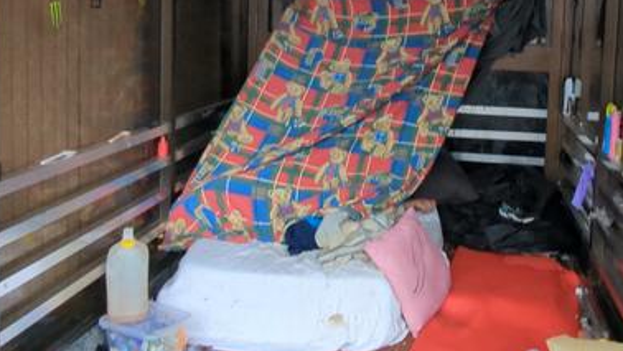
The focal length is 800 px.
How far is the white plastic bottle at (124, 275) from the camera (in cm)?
277.7
